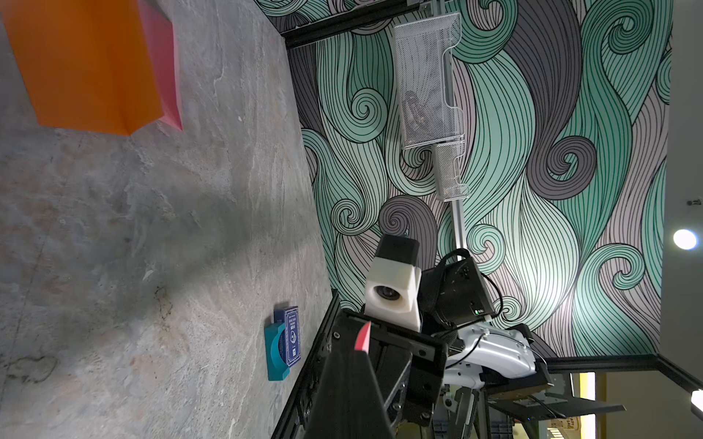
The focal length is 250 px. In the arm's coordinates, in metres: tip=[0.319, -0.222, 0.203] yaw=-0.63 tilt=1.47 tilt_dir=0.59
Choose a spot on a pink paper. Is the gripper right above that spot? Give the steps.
Pink paper: at (162, 44)
Going straight down, the gripper lands at: (1, 394)
Gap right in the image: about -0.086 m, after correcting for the viewing angle (in raw pixels, the point is right of the landing spot)
Gap up in the image: about 0.294 m
Image right, in the arm's axes = (cos(yaw), sin(yaw)) = (cos(-0.63), sin(-0.63)) = (0.808, -0.589)
Image up, in the arm's axes = (-sin(yaw), cos(yaw)) = (0.589, 0.808)
Move = gap right * image right + gap up * image up = -0.086 * (0.808, -0.589) + 0.294 * (0.589, 0.808) = (0.104, 0.288) m
New position = tip + move = (0.319, -0.222) + (0.104, 0.288) = (0.423, 0.066) m
Length of the move = sqrt(0.104^2 + 0.288^2) = 0.306 m
Lined up (within 0.02 m)? 0.306 >= 0.02, so no
